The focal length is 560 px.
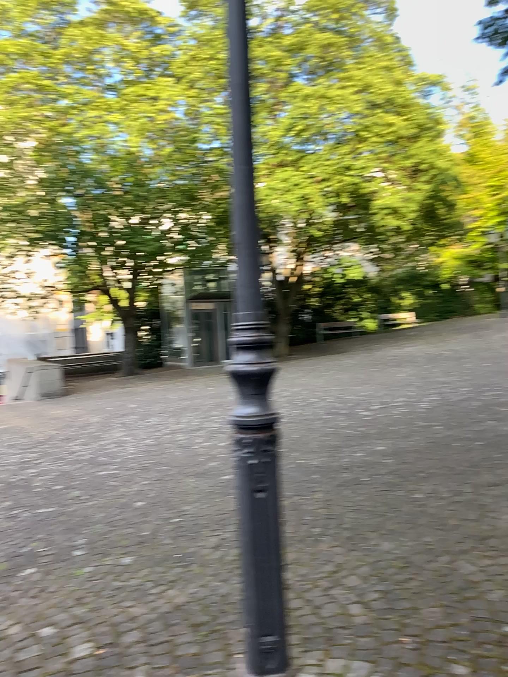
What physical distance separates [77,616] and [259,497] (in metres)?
1.86

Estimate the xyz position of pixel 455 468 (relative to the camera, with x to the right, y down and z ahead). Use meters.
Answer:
(1.57, 1.07, 4.37)

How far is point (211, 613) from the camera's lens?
263 cm

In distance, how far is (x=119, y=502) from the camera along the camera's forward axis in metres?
4.48

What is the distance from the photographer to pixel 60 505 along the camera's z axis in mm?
4520

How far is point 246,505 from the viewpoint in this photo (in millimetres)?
4234

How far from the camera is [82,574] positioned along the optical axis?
330cm

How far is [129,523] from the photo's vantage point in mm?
4000

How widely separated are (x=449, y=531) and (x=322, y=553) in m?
0.77

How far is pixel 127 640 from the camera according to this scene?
255 cm

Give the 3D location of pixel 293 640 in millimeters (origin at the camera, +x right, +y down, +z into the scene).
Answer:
(169, 1281, 2330)

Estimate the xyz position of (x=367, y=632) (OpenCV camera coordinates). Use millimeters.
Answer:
(482, 1264, 2361)

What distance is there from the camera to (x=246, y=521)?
12.7 ft

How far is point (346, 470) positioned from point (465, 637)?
240 cm

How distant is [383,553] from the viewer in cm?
312
